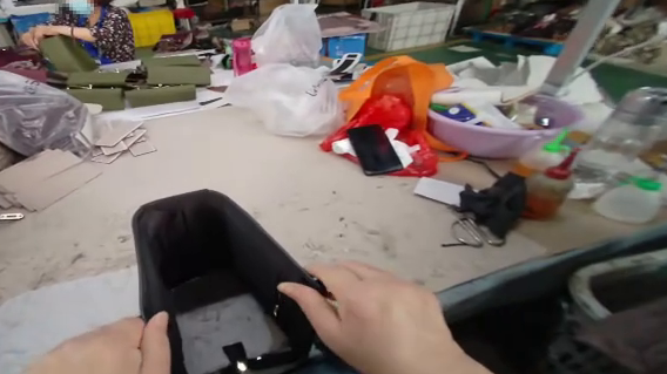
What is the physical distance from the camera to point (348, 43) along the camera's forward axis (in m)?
2.328

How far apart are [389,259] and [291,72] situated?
0.676 meters

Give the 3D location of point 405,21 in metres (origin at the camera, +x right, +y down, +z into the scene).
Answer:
(0.732, -2.332, 4.068)

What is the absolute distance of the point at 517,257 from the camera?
0.691 m

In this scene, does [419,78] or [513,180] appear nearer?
[513,180]

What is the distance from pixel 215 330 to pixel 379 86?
0.876 m

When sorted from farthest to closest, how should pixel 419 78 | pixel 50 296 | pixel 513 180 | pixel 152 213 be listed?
pixel 419 78
pixel 513 180
pixel 50 296
pixel 152 213

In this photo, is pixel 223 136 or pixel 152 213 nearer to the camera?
pixel 152 213

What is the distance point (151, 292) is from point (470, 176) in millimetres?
711

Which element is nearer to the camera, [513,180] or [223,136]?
[513,180]

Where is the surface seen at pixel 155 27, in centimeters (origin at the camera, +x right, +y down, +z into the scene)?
(-225.6, -277.7, 412.0)

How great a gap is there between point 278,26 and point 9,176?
3.687 ft

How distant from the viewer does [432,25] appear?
13.903ft

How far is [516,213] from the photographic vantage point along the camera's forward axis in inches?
28.11

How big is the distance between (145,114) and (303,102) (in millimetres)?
565

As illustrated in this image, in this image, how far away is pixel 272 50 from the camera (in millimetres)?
1324

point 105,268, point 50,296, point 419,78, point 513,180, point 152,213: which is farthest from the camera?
point 419,78

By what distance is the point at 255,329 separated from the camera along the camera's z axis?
49.2 cm

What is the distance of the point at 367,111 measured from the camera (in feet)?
2.942

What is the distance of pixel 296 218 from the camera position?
0.695 m

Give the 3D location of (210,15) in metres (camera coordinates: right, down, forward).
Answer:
(-1.868, -3.611, 5.211)

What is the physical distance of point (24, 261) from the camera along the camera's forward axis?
50.2 cm

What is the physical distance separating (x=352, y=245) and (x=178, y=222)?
0.326 m
